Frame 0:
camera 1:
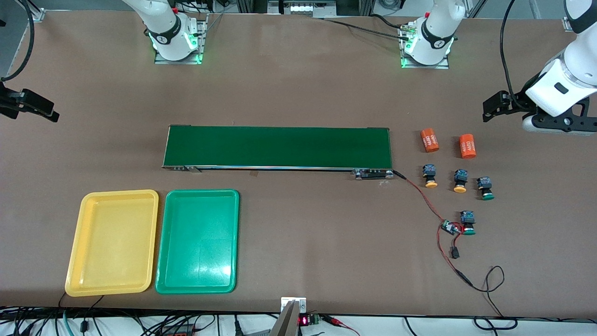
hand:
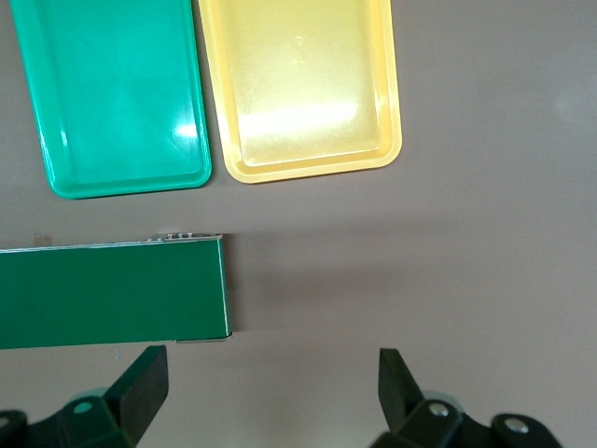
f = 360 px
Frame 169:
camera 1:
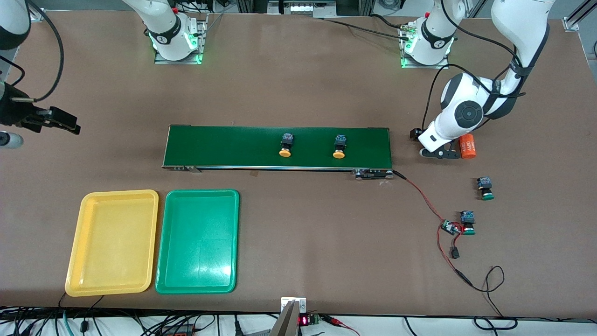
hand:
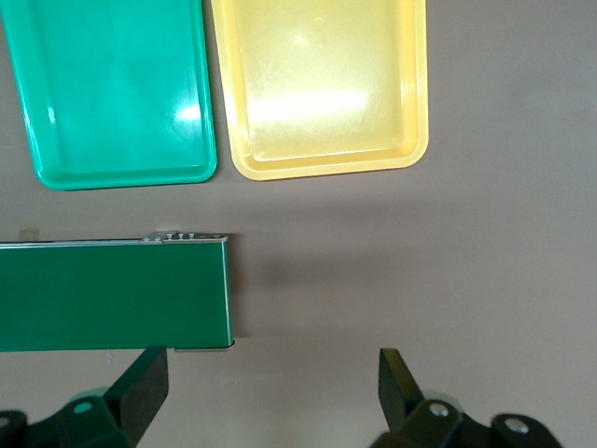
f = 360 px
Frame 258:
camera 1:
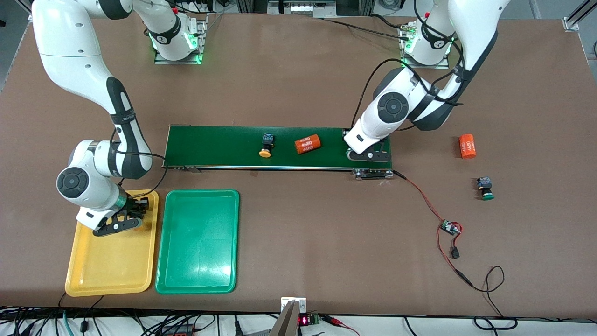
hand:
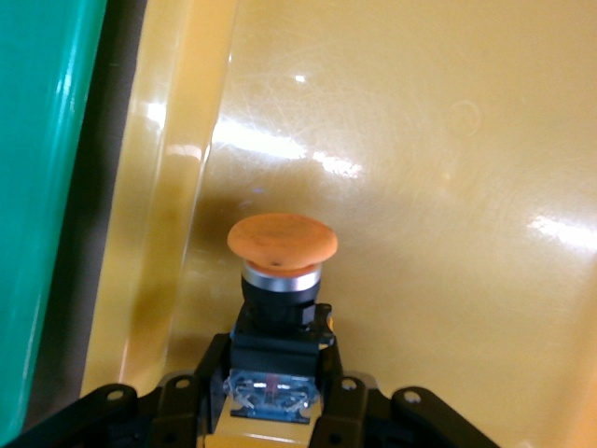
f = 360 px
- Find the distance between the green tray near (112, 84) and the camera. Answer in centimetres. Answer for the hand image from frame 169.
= 49.1
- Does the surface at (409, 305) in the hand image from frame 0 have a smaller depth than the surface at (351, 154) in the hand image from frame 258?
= no
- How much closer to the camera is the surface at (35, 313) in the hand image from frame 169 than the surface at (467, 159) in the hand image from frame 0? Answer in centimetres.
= 7.4
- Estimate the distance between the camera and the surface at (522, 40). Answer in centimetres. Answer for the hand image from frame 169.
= 47.9
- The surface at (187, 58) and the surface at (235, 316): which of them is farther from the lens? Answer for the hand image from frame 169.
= surface at (235, 316)
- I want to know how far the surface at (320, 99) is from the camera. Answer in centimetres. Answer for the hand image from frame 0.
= 54.6
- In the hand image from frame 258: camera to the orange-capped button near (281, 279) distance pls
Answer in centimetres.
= 12.3
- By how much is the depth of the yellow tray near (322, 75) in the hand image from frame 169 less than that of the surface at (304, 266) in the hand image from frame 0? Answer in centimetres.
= 10.0
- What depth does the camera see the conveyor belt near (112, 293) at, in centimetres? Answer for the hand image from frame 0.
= 52.7
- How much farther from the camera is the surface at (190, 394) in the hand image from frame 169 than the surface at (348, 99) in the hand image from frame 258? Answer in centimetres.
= 43.0
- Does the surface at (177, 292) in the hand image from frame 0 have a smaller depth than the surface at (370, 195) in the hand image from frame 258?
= no
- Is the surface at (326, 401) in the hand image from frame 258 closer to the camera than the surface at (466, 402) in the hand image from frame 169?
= yes
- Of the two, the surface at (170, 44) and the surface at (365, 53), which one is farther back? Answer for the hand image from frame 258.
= surface at (365, 53)
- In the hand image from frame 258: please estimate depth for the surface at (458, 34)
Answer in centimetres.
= 15.7
